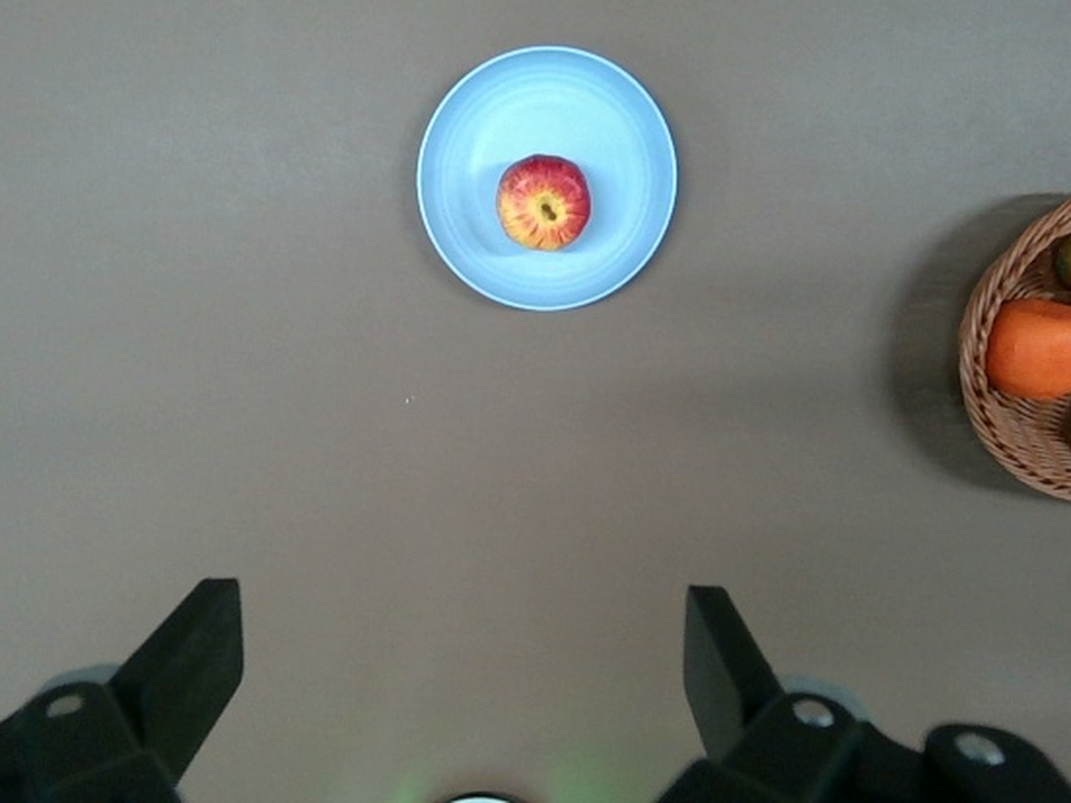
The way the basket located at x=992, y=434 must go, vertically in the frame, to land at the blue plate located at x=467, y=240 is up.
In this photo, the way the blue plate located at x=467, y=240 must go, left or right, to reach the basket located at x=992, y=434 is right.
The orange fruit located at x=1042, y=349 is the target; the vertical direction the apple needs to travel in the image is down.
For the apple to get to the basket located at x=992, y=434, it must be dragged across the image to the right.
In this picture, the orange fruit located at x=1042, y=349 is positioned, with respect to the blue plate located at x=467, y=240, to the right.
